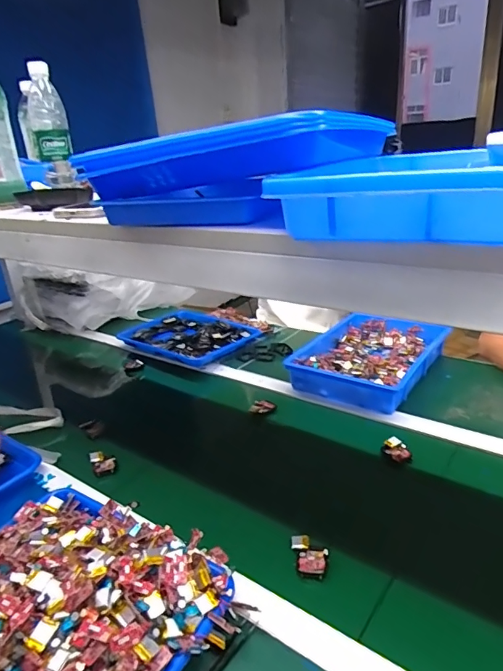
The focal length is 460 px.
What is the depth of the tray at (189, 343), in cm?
124.5
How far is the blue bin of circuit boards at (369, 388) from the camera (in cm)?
103.9
